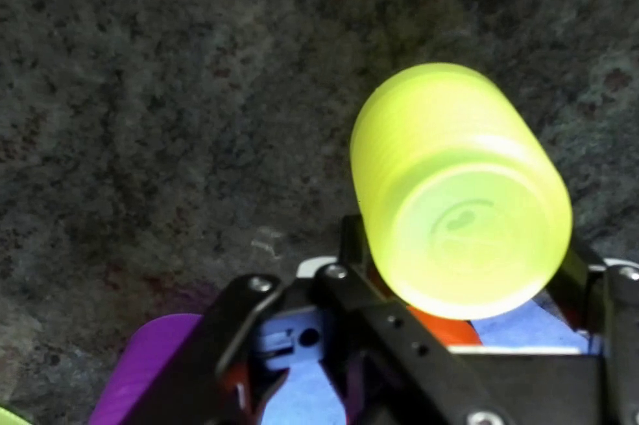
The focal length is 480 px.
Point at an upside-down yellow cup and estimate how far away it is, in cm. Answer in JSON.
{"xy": [463, 195], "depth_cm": 12.5}
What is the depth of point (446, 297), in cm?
13.7
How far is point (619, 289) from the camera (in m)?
0.114
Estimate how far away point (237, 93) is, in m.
0.200
